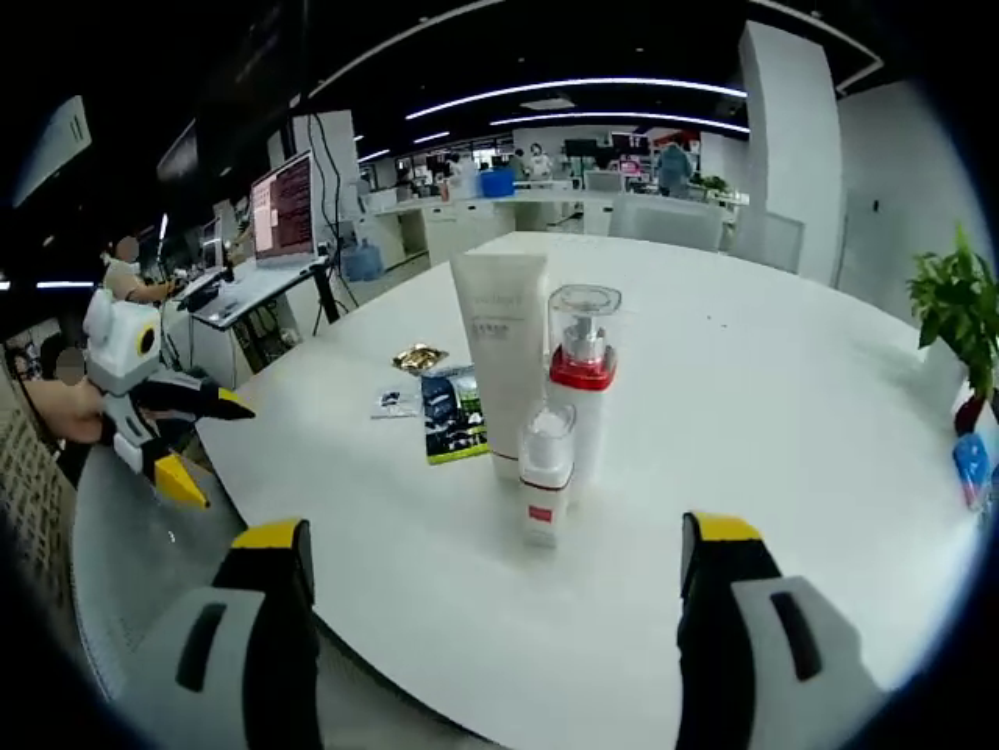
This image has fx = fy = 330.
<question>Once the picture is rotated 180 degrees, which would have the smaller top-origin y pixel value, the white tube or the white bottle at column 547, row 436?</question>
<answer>the white bottle</answer>
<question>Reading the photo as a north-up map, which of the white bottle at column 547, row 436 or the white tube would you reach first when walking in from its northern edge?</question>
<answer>the white tube</answer>
